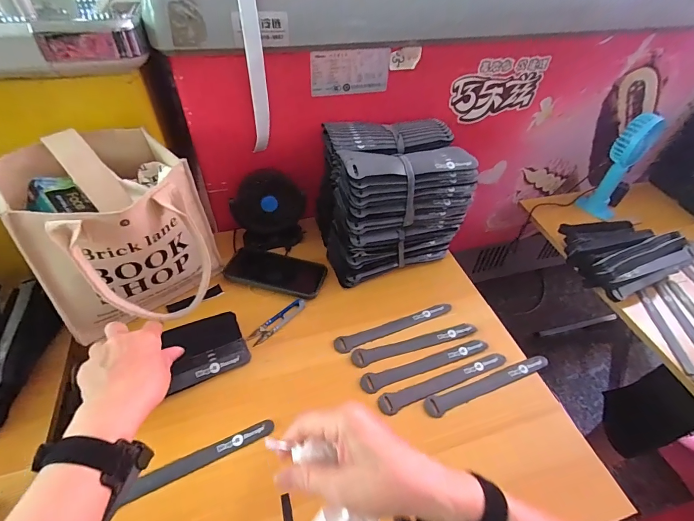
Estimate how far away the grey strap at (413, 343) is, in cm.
54.0
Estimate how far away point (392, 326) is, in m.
0.56
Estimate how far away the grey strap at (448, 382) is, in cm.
50.3
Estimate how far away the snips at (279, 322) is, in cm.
56.1
